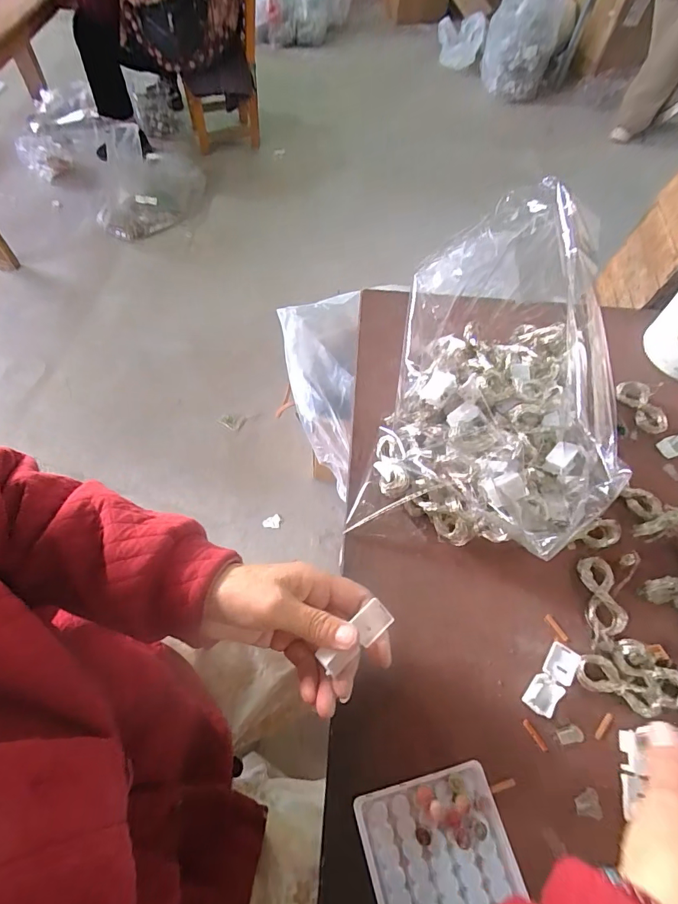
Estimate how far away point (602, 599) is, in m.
0.341
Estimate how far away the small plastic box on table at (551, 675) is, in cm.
32.7
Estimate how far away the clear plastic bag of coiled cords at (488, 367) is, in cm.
40.9
